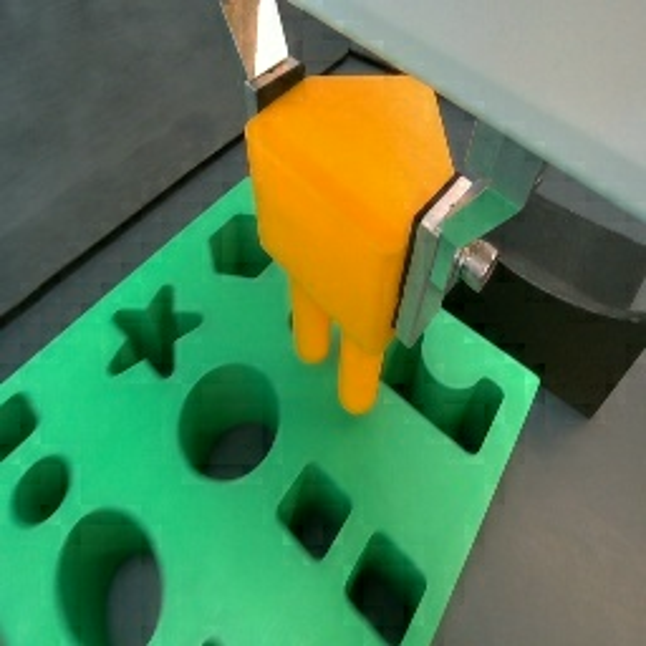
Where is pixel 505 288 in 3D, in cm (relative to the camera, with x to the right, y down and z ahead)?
(12.1, -1.8, 25.0)

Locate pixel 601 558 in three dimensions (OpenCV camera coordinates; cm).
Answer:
(15.6, 9.5, 21.3)

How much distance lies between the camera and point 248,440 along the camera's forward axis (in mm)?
252

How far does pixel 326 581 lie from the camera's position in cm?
16.5

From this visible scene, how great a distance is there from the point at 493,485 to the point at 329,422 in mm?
80

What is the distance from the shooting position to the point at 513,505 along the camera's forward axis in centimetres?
22.8

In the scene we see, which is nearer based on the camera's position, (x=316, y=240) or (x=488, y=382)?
(x=316, y=240)

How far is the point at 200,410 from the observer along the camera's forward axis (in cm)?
22.6

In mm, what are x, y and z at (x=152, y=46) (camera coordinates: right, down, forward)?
(-151, -195, 364)

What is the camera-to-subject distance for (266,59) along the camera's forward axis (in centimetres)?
13.6

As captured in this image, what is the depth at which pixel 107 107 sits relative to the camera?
34.4cm

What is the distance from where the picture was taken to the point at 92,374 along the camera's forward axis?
0.22 m

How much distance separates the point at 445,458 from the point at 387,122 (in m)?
0.12

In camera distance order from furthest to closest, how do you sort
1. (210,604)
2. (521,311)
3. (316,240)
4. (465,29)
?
(521,311), (210,604), (316,240), (465,29)

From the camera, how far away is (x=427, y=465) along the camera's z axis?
0.620ft

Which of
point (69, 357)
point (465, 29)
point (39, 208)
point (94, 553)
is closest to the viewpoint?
point (465, 29)

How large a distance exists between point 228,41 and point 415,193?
0.37 meters

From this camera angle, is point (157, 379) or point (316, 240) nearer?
point (316, 240)

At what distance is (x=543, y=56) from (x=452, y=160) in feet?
1.20

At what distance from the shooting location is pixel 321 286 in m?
0.14

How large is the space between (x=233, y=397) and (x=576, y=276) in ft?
0.87

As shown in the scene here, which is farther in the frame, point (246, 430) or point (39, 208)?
point (39, 208)

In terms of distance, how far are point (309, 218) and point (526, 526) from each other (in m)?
0.19
